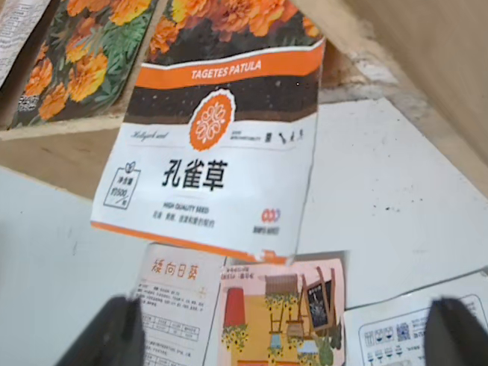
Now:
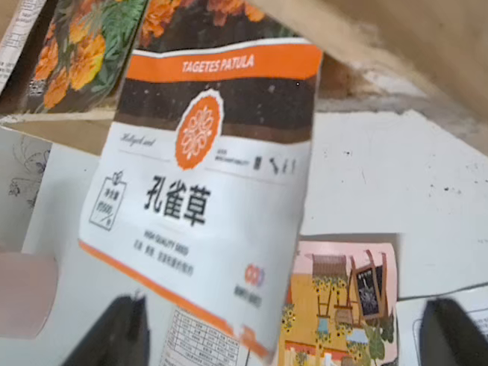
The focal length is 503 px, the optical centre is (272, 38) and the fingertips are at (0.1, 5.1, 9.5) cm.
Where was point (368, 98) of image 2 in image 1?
[354, 86]
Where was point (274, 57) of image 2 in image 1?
[279, 60]
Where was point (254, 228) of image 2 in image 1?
[268, 184]
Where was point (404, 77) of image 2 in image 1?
[384, 65]
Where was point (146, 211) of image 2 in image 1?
[164, 187]
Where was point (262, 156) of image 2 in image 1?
[272, 132]
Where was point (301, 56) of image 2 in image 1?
[303, 58]
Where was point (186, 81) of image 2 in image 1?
[196, 86]
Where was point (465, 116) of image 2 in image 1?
[421, 100]
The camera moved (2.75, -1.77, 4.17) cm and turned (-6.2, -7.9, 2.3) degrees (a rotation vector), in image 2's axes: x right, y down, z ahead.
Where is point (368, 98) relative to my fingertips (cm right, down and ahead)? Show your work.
Same point in image 1: (354, 86)
Lens distortion: small
Corrected for the turn = (354, 86) rotated by (6.2, 7.9, -2.3) degrees = (428, 27)
Parallax in y = 27 - 98 = -71 px
Pixels from centre = 27 - 38 = -11 px
Depth = (focal length * move down - pixels from centre * move ahead) / parallax = (503 * (-1.77) - (-11) * 4.17) / (-71) = (-890.31 - (-45.87)) / (-71) = -844.44 / (-71) = 11.9 cm
Right of the camera = (x - centre x) * depth / focal length = (368 - 272) * 11.9 / 503 = 2.3 cm
Down from the camera = (y - centre y) * depth / focal length = (98 - 38) * 11.9 / 503 = 1.4 cm
From the fingertips = (right, down, depth) - fingertips = (2.3, 1.4, 11.9) - (0.1, 5.1, 9.5) = (2.2, -3.7, 2.4) cm
Would closing now pinch that exact spot? no
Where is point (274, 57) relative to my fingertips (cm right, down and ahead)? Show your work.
Same point in image 1: (279, 60)
Lens distortion: small
Corrected for the turn = (279, 60) rotated by (6.2, 7.9, -2.3) degrees = (349, 4)
Parallax in x = 349 - 274 = 75 px
Pixels from centre = 349 - 272 = 77 px
Depth = (focal length * move right - pixels from centre * move ahead) / parallax = (503 * 2.75 - 77 * 4.17) / 75 = (1383.25 - 321.09) / 75 = 1062.16 / 75 = 14.2 cm
Right of the camera = (x - centre x) * depth / focal length = (274 - 272) * 14.2 / 503 = 0.1 cm
Down from the camera = (y - centre y) * depth / focal length = (57 - 38) * 14.2 / 503 = 0.5 cm
From the fingertips = (right, down, depth) - fingertips = (0.1, 0.5, 14.2) - (0.1, 5.1, 9.5) = (0.0, -4.6, 4.7) cm
Would closing now pinch that exact spot? no
